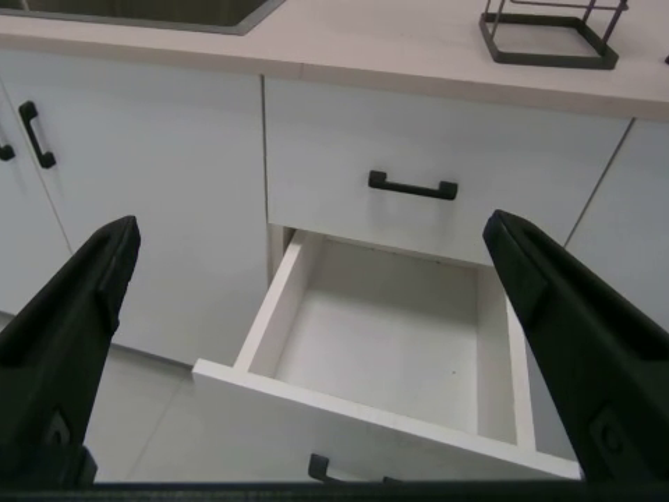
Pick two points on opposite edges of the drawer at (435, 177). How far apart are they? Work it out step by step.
Actual size ≈ 37.0 cm
Opposite edges: (267, 157), (590, 196)
Size in pixels = √((590 − 267)² + (196 − 157)²) = 325 px
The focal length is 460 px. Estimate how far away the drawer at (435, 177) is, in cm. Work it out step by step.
Distance from the camera = focal length × actual size / size in pixels = 460 × 37.0 / 325 = 52.4 cm
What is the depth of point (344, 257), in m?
0.832
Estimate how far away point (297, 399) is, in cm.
44.9
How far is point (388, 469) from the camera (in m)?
0.475
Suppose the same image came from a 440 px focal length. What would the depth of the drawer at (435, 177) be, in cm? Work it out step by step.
Distance from the camera = focal length × actual size / size in pixels = 440 × 37.0 / 325 = 50.1 cm
